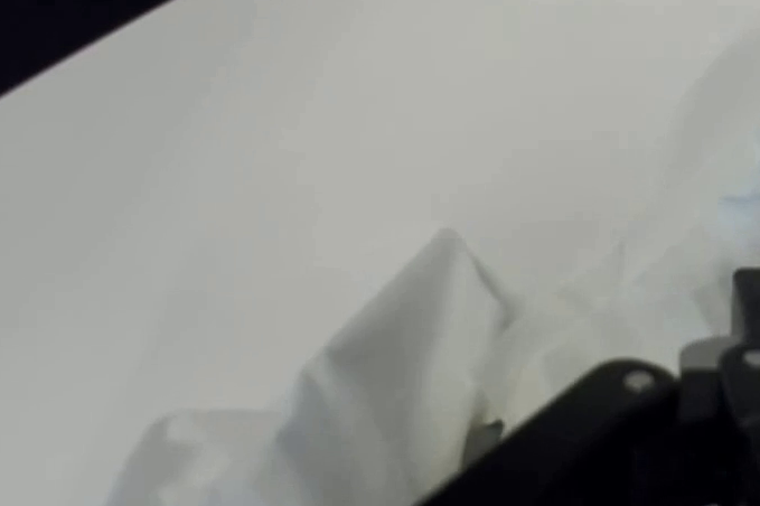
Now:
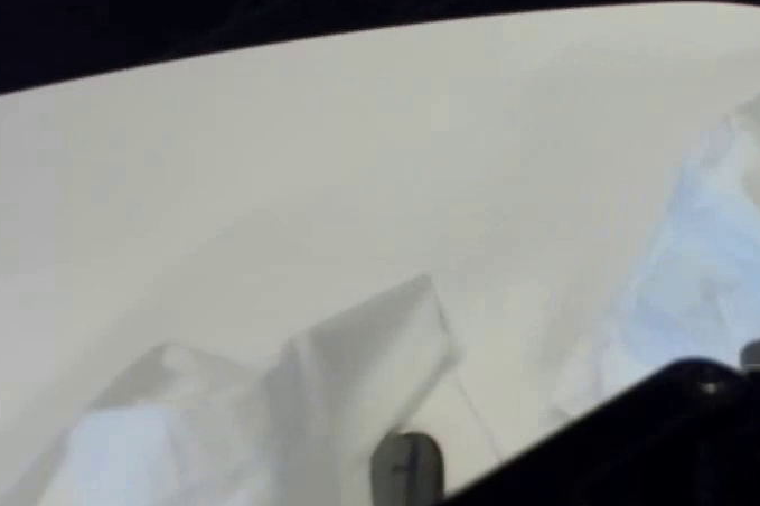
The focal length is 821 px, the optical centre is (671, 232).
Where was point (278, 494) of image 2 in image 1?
out of view
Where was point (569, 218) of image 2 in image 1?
[598, 99]
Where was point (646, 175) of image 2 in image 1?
[676, 11]
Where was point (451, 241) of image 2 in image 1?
[463, 175]
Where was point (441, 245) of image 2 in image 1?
[453, 184]
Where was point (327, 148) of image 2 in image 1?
[270, 108]
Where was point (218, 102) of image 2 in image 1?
[117, 95]
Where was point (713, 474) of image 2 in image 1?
on the gripper
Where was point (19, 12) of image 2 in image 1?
out of view
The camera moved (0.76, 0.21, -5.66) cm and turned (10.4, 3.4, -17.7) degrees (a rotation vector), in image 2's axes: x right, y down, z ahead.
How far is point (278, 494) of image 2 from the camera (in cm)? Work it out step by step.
Same point in image 1: out of view, so can't triangulate
Depth ≈ 17.7 cm
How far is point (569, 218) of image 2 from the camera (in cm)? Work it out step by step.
Same point in image 1: (598, 99)
Lens distortion: small
Corrected for the turn = (598, 99) rotated by (-10.4, -3.4, 17.7) degrees = (572, 223)
Disparity in y = 223 - 218 = 5 px, too small to triangulate
Depth ≈ 24.3 cm
